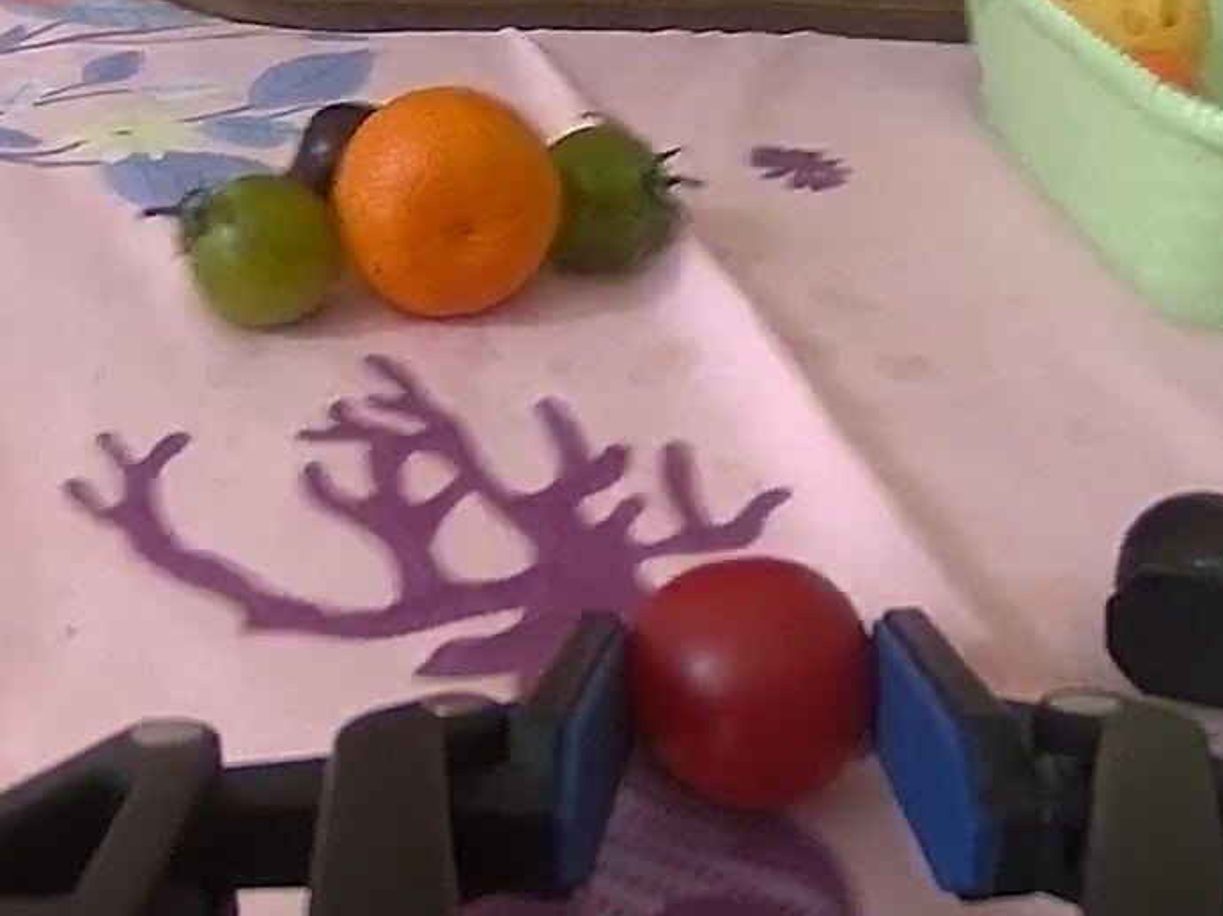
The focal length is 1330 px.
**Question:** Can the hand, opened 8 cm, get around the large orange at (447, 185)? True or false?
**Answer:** True

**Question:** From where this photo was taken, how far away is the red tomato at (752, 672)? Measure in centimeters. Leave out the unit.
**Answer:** 14.0

